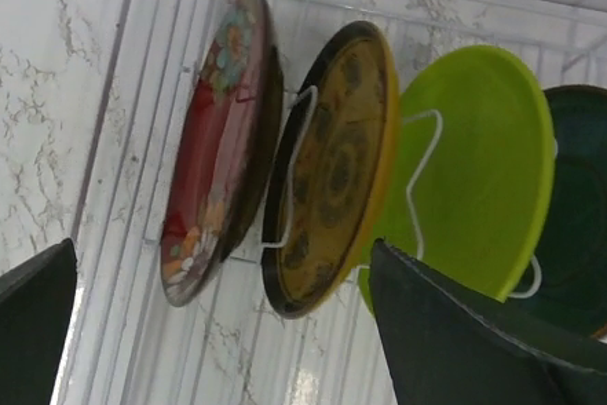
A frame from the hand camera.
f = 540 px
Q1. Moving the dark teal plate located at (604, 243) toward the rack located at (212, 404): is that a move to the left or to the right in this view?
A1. left

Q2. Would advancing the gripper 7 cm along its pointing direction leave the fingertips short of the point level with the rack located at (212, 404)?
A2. nope

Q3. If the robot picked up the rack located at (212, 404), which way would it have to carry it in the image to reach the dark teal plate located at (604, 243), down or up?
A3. up

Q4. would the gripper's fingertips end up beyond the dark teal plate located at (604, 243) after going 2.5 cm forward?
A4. nope

